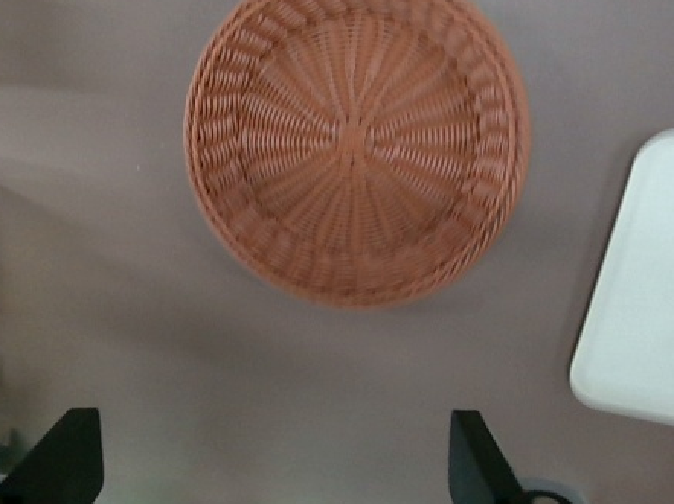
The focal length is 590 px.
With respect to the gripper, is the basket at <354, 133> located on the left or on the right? right
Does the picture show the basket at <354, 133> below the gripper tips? no
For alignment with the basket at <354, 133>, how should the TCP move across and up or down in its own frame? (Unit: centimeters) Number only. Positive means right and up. 4.2, 7.5
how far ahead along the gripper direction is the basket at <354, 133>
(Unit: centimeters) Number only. 39.1
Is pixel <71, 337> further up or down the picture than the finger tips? up
